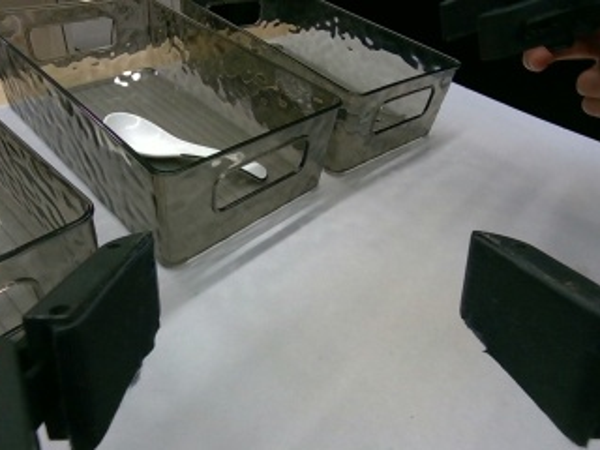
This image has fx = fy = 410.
Does the spot at column 419, row 422 sit beyond the 49 cm mark from the camera? Write 1 for yes and 0 for no. Answer: 0
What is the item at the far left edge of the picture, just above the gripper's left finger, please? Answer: A clear grey plastic bin
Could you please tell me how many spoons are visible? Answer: There is one spoon visible.
Work out which of the spot at column 381, row 70 and the white spoon at column 164, row 143 is closer to the camera. Answer: the white spoon at column 164, row 143
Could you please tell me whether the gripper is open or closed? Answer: The gripper is open.
The spot at column 306, row 149 is less than 20 cm from camera, true? Write 1 for yes and 0 for no. Answer: 0
I'd like the distance from the camera to the spot at column 505, row 184. Answer in cm. Answer: 39.0 cm
